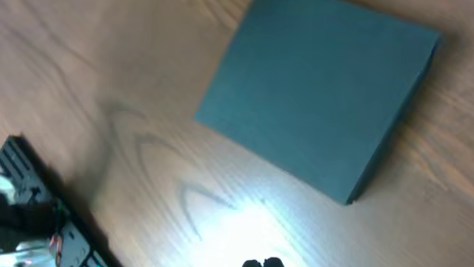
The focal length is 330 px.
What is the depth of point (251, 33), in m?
0.368
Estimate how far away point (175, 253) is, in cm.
47.8
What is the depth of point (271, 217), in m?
0.429
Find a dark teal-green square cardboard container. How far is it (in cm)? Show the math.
Position in the image: (322, 68)
Edge pixels: (274, 163), (354, 4)
Apparent size = √((354 - 274)² + (163 - 4)²) = 178 px
Physical size ≈ 17.9 cm
Depth = focal length · physical size / apparent size = 330 · 17.9 / 178 = 33.2 cm
